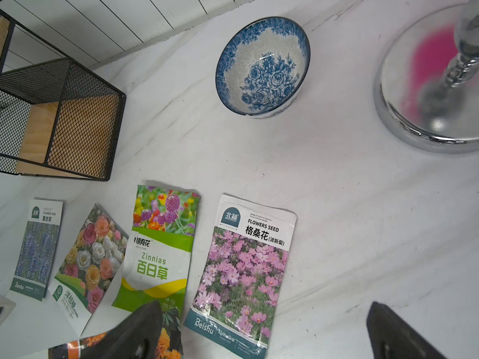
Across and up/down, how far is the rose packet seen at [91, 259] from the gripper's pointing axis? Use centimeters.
To line the gripper up with the rose packet seen at [91, 259] in its own frame, it should move 31.0 centimeters to the left and 18.5 centimeters down.
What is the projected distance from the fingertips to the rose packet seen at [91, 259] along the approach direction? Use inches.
Only counting the approach direction, the rose packet seen at [91, 259] is forward of the fingertip plane by 9.1 inches.
